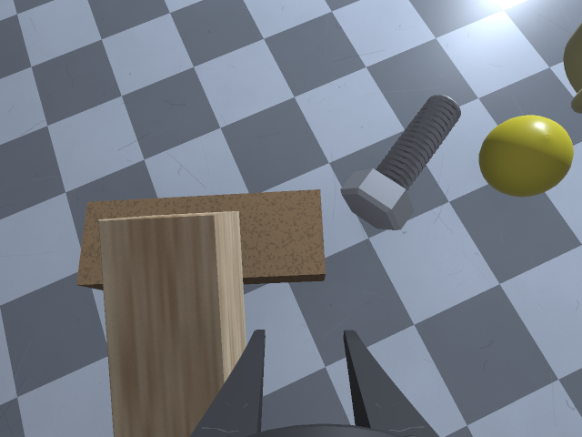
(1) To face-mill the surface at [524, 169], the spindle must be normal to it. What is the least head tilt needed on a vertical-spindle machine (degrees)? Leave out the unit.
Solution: 50
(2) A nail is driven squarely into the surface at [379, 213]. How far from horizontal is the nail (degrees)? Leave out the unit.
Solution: 1
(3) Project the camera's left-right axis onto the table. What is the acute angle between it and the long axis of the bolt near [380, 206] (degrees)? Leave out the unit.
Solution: 53
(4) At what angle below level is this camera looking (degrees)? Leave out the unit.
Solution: 73
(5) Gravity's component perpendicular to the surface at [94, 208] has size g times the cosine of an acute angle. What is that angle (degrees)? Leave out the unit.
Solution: 0
